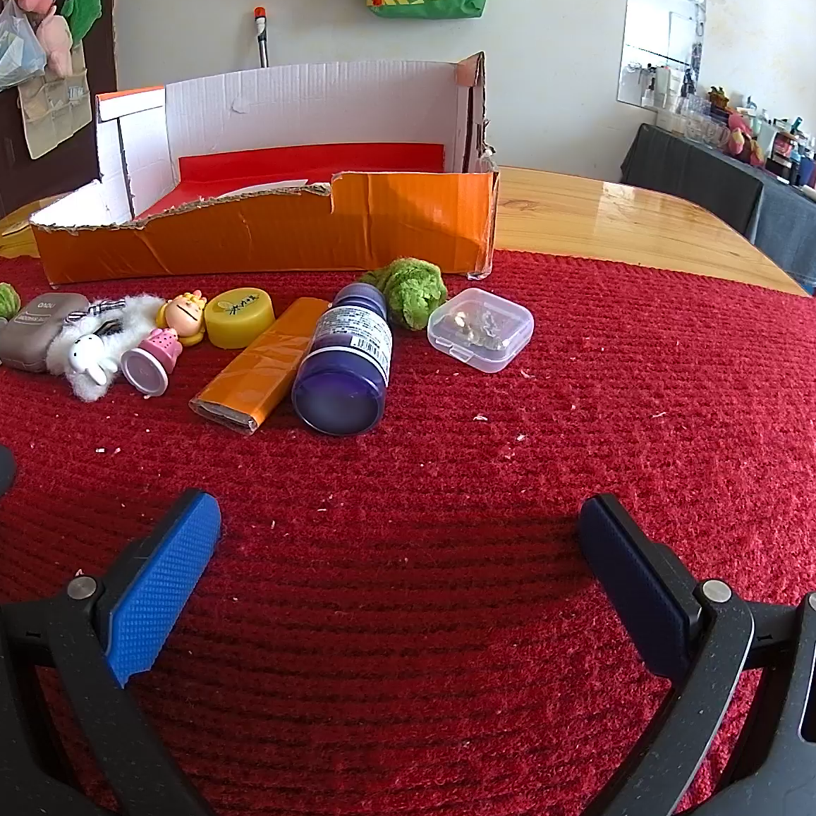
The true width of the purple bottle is 0.026 m.
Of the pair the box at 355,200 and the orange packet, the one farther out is the box.
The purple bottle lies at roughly 0.126 m from the camera.
